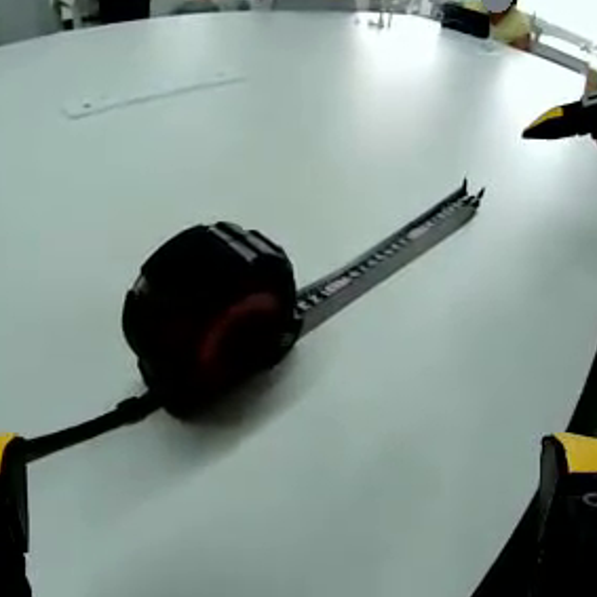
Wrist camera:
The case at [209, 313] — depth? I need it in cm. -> 17.7
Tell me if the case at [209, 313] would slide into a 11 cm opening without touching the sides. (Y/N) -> Y
